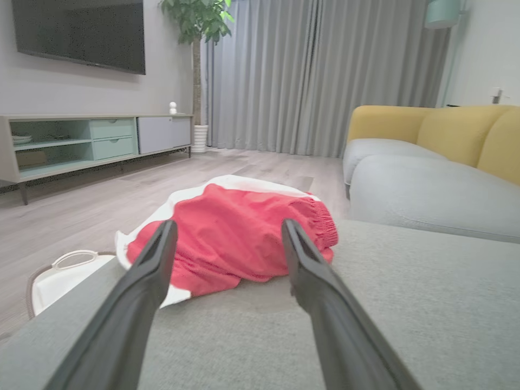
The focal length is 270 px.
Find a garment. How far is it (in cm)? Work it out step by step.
Position in the image: (229, 213)
Opposite edges: (211, 180), (237, 285)
Size in pixels = sqrt((237 - 211)^2 + (285 - 180)^2) = 108 px
Actual size ≈ 13.0 cm
Depth = focal length * actual size / size in pixels = 270 * 13.0 / 108 = 32.5 cm
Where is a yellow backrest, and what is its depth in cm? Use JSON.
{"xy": [455, 126], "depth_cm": 168.8}
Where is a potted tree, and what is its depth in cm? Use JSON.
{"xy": [200, 15], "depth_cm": 284.5}
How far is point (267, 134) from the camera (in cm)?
386.6
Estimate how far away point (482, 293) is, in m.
0.283
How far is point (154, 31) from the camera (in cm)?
274.4
